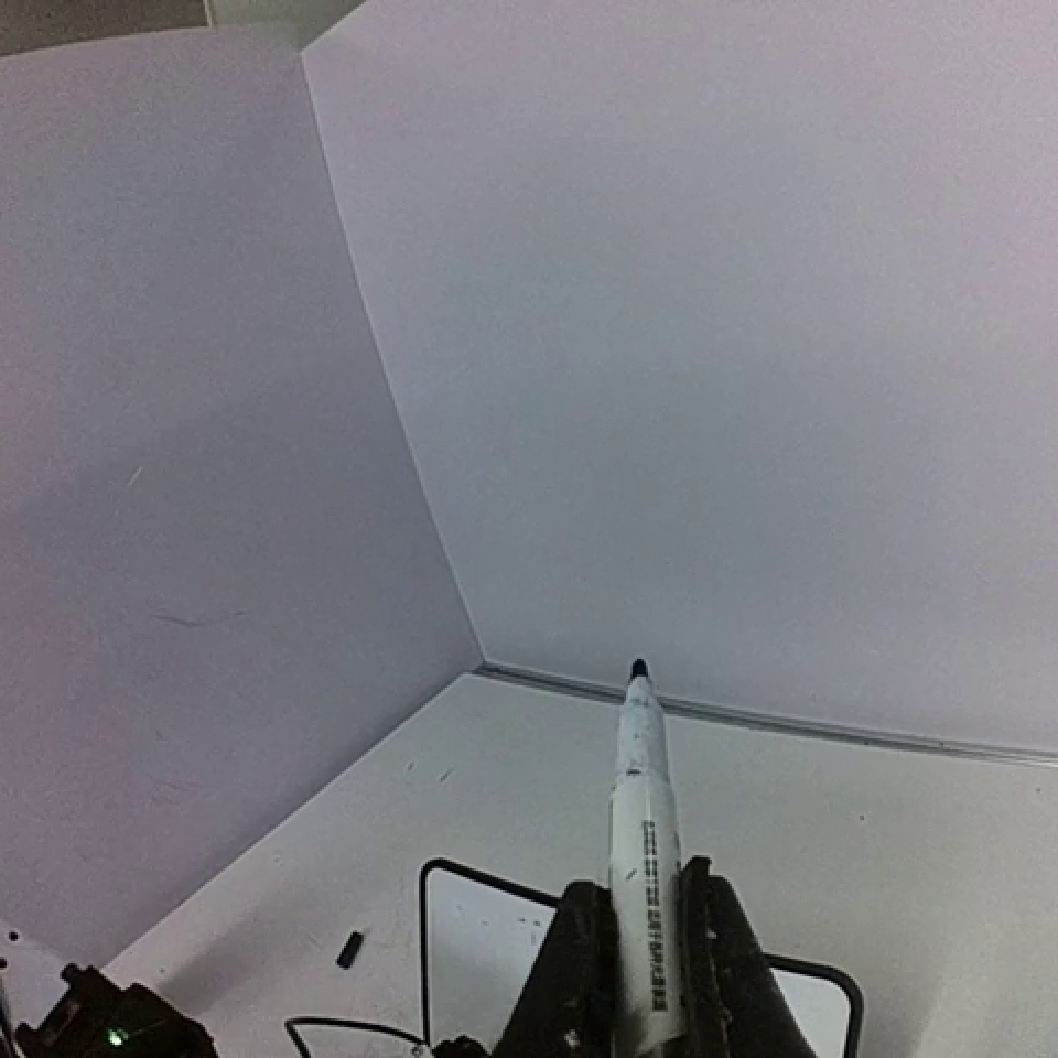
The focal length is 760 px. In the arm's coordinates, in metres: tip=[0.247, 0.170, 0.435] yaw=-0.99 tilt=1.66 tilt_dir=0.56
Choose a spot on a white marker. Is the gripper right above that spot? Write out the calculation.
White marker: at (644, 818)
Where the gripper would land: (660, 912)
Offset right in the image ~ 0.000 m
Offset up in the image ~ 0.012 m
Image right, in the arm's axes = (cos(yaw), sin(yaw)) = (cos(-0.99), sin(-0.99)) = (0.549, -0.836)
Image up, in the arm's axes = (-sin(yaw), cos(yaw)) = (0.836, 0.549)
Move = offset right * image right + offset up * image up = 0.000 * (0.549, -0.836) + 0.012 * (0.836, 0.549) = (0.010, 0.007) m
New position = tip + move = (0.247, 0.170) + (0.010, 0.007) = (0.257, 0.177) m
Length of the move = sqrt(0.010**2 + 0.007**2) = 0.012 m
Lined up (within 0.02 m)? 0.012 < 0.02, so yes
